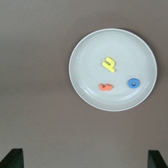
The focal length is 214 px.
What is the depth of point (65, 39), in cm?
49.2
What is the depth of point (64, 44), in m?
0.498
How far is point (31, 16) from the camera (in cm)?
48.3
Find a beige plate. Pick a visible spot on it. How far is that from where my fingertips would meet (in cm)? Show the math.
Where the fingertips would meet: pixel (87, 155), depth ≈ 16.4 cm
Beige plate: pixel (89, 87), depth ≈ 52.3 cm
Forward = object depth - fingertip depth = 52.3 - 16.4 = 35.9 cm
Right of the fingertips ≈ -1.9 cm
Down from the fingertips ≈ -3.4 cm
Distance = sqrt(forward^2 + right^2 + down^2) = sqrt(35.9^2 + (-1.9)^2 + (-3.4)^2) = 36.1 cm
